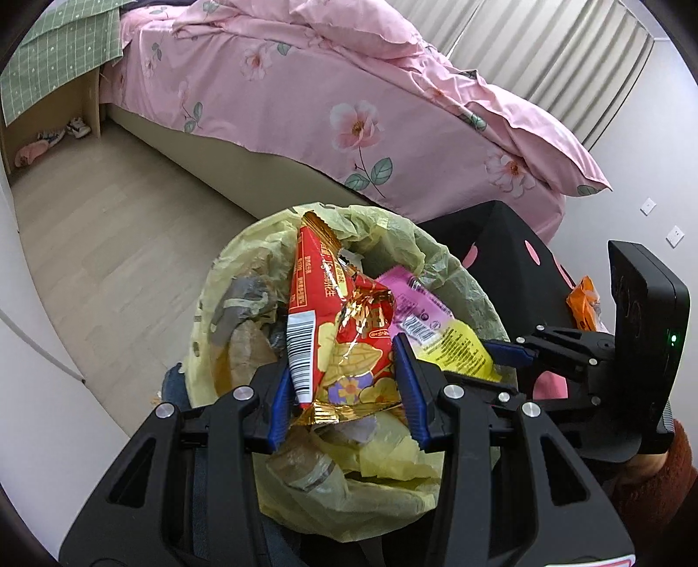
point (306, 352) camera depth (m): 0.09
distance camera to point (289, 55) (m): 0.42
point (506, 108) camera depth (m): 0.35
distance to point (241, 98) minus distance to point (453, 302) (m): 0.30
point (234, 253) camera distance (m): 0.15
